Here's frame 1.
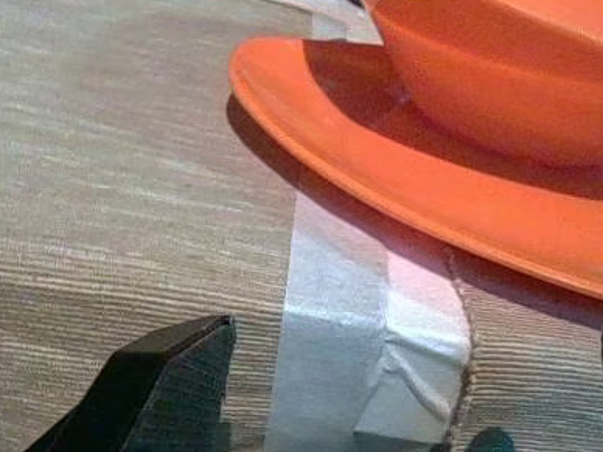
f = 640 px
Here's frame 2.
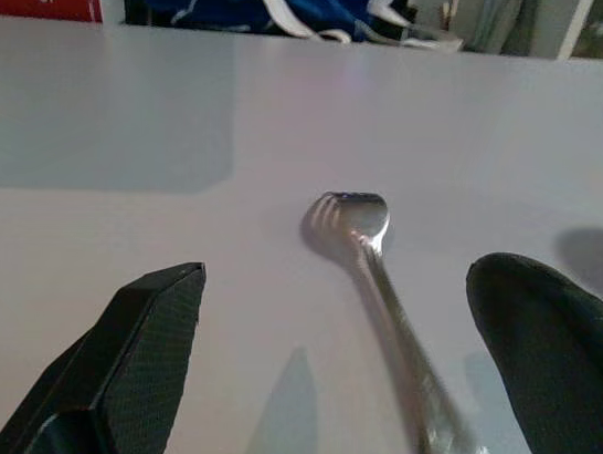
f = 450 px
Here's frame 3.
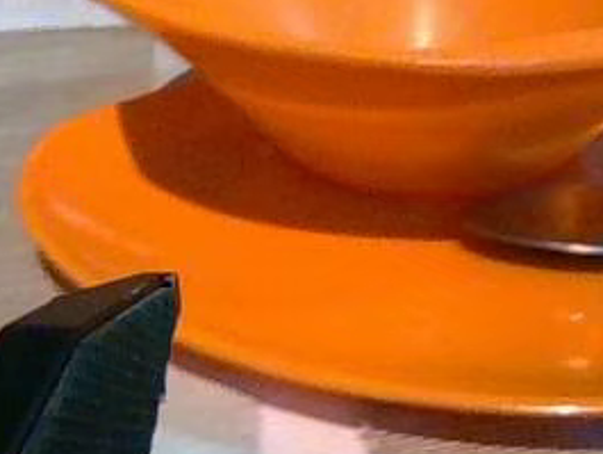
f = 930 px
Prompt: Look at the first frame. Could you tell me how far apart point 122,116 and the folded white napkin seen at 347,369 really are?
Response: 0.117 metres

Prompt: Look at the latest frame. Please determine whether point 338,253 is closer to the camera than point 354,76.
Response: no

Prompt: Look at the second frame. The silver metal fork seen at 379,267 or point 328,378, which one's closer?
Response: point 328,378

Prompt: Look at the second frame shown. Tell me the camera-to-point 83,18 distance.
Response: 0.622 metres

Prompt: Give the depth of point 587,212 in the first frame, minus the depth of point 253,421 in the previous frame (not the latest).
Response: 0.062 metres

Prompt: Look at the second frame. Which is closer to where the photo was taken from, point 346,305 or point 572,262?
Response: point 346,305

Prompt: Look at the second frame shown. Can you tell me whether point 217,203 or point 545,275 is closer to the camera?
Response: point 545,275

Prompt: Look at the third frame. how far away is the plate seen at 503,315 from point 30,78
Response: 0.242 metres

